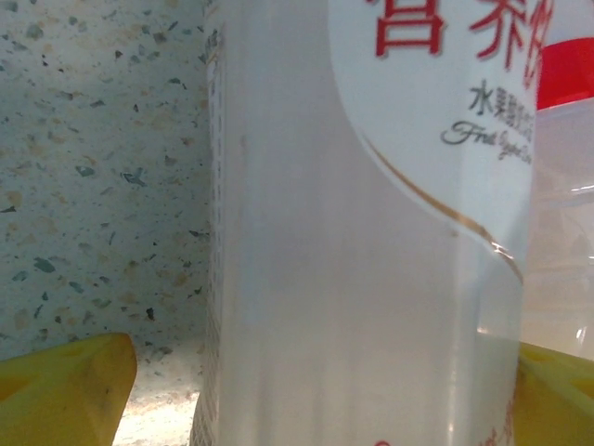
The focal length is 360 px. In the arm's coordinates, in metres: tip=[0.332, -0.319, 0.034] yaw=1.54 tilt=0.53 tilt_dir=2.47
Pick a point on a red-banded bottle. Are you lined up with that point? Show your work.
Red-banded bottle: pixel (561, 74)
Where the gripper would land: (301, 355)
Error right in the picture ≈ 0.053 m
Error up in the picture ≈ 0.068 m
Picture right, in the arm's axes = (cos(yaw), sin(yaw)) = (cos(1.54), sin(1.54)) = (0.031, 1.000)
Picture up, in the arm's axes = (-sin(yaw), cos(yaw)) = (-1.000, 0.031)
Move = error right × picture right + error up × picture up = 0.053 × (0.031, 1.000) + 0.068 × (-1.000, 0.031) = (-0.066, 0.055) m
New position = tip + move = (0.332, -0.319) + (-0.066, 0.055) = (0.266, -0.264) m
Distance to move = √((-0.066)² + 0.055²) = 0.086 m
Lined up (within 0.02 m)? 0.086 ≥ 0.02, so no
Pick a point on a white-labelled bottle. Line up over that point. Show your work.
White-labelled bottle: pixel (371, 280)
Where the gripper would land: (301, 355)
Error right in the picture ≈ -0.004 m
Error up in the picture ≈ 0.028 m
Picture right, in the arm's axes = (cos(yaw), sin(yaw)) = (cos(1.54), sin(1.54)) = (0.031, 1.000)
Picture up, in the arm's axes = (-sin(yaw), cos(yaw)) = (-1.000, 0.031)
Move = error right × picture right + error up × picture up = -0.004 × (0.031, 1.000) + 0.028 × (-1.000, 0.031) = (-0.028, -0.003) m
New position = tip + move = (0.332, -0.319) + (-0.028, -0.003) = (0.304, -0.322) m
Distance to move = √((-0.028)² + (-0.003)²) = 0.028 m
Lined up before the move (within 0.02 m)? 0.028 ≥ 0.02, so no
